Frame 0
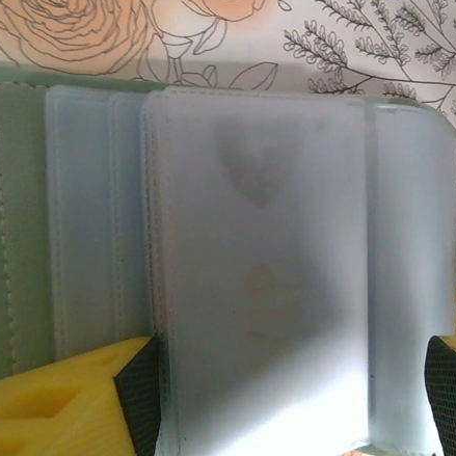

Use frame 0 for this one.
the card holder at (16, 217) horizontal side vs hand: left
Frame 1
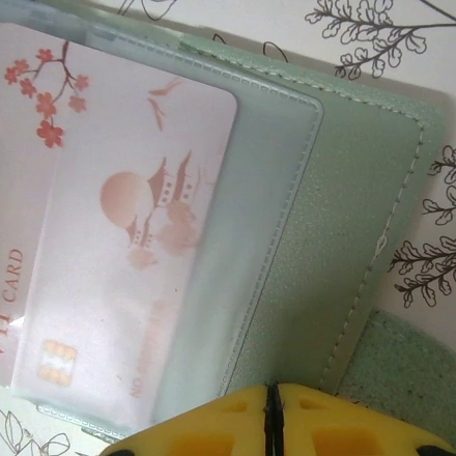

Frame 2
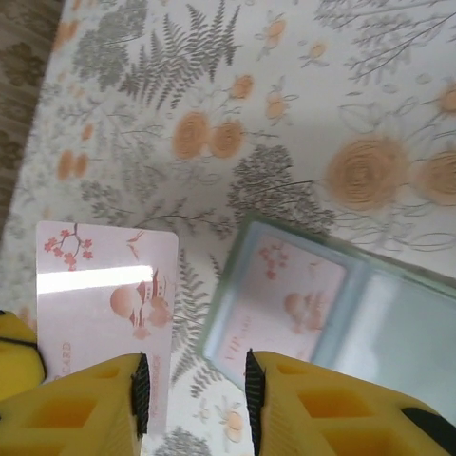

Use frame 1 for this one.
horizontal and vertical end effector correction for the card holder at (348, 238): right 0.016 m, then up 0.037 m
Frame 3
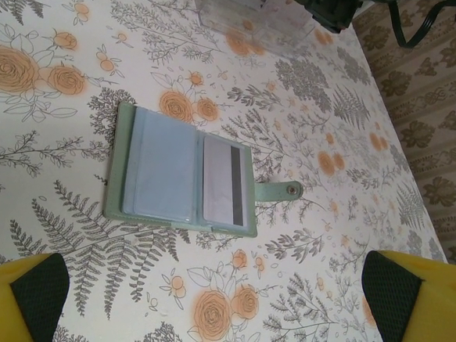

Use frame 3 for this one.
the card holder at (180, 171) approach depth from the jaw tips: 0.172 m
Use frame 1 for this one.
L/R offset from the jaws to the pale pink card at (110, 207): left 0.038 m
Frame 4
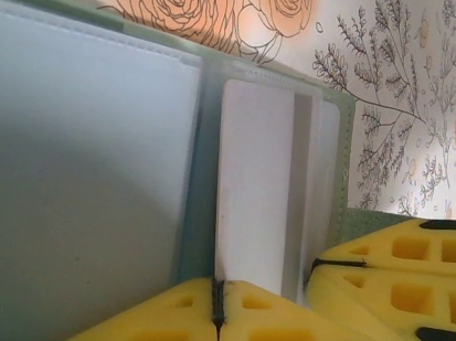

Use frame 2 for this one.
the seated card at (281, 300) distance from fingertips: 0.138 m
